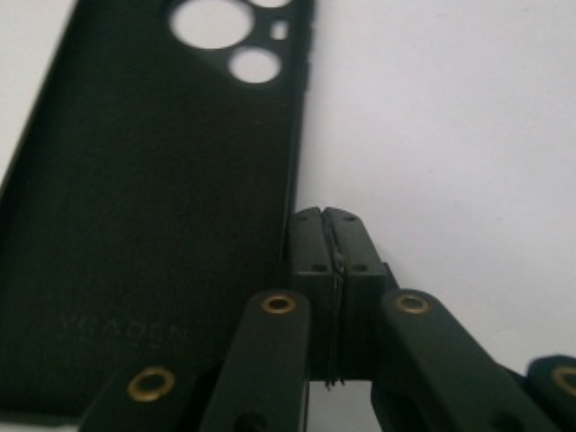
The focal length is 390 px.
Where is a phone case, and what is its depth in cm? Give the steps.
Pixel: (126, 256)
Edge pixels: (14, 158), (274, 266)
Apparent size = √((274 - 14)² + (266 - 158)²) = 282 px
Actual size ≈ 7.3 cm
Distance = focal length · actual size / apparent size = 390 · 7.3 / 282 = 10.1 cm
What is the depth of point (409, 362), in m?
0.057
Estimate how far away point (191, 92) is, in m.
0.115
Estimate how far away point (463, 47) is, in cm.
15.1
